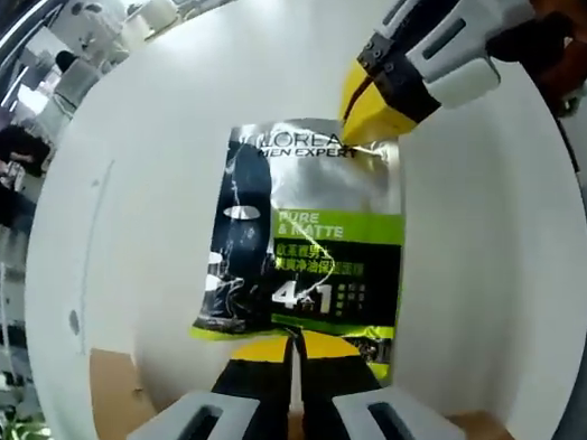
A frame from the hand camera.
Query: Depth-wise, which is further back, the bench near x=154, y=152 or the silver-green pouch near x=305, y=236?
Result: The bench.
Query: Depth of the point at x=231, y=278 from the viewer?
Result: 15.6 cm.
Query: Determine whether the point at x=112, y=118 is positioned at a distance of less than 74 cm from the camera.
Result: Yes.
Query: checking depth order, the point at x=224, y=344 or the point at x=134, y=195 nearer the camera?
Result: The point at x=224, y=344.
Query: Can you tell if the point at x=126, y=190 is closer to the camera than the point at x=232, y=301?
Result: No.
Query: What is the distance between the camera and the point at x=188, y=382?
Result: 14.2 cm.
Query: Straight-line distance, the bench near x=154, y=152 to the silver-green pouch near x=305, y=236?
Result: 20.4 cm.
